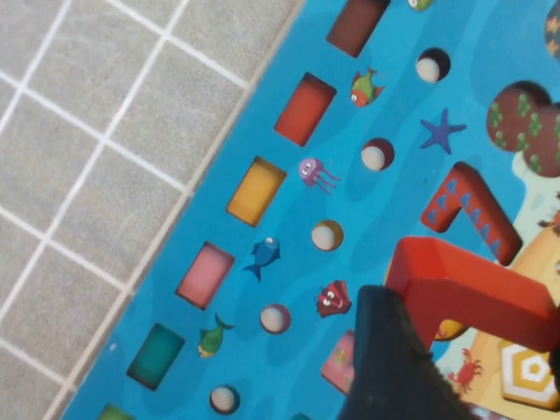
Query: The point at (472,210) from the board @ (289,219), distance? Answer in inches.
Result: approx. 2.8 inches
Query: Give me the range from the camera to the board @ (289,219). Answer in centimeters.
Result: approx. 21.2 centimeters
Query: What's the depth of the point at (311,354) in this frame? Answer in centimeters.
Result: approx. 21.4 centimeters
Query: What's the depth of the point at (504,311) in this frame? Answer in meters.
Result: approx. 0.112 meters
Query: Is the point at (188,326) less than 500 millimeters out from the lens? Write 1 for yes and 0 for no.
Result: 1
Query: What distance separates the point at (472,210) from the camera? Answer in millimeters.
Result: approx. 210 millimeters
